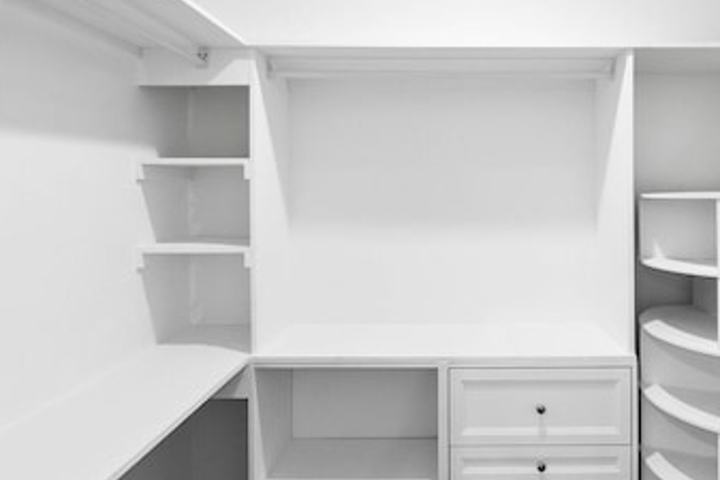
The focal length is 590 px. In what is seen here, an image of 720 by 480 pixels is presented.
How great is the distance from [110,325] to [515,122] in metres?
1.48

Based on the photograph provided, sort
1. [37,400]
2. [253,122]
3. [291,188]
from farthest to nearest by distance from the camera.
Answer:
1. [291,188]
2. [253,122]
3. [37,400]

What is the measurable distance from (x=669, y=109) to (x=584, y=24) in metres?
0.45

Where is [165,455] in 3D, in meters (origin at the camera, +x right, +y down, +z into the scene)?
(-0.65, 0.74, 2.26)

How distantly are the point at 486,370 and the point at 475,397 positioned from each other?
0.31 feet

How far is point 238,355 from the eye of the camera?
1.98 meters

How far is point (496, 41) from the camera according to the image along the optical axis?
205 cm

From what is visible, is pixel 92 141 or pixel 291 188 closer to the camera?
pixel 92 141

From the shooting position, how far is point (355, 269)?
226 cm

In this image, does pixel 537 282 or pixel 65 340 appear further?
pixel 537 282

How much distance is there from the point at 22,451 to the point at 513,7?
1910 millimetres

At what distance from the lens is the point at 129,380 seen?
1795mm

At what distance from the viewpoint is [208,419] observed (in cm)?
239

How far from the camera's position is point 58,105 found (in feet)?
5.27

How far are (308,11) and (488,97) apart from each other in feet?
2.39

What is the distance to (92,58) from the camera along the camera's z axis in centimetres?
173

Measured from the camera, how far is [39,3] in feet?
4.89

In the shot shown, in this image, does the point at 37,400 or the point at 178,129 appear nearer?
the point at 37,400

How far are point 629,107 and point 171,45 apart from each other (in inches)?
55.7

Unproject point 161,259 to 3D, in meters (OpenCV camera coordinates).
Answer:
(-0.65, 0.05, 2.15)

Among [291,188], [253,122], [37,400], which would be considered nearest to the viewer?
[37,400]

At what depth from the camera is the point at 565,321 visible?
7.09 feet

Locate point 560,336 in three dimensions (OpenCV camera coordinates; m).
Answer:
(0.71, 0.33, 2.01)
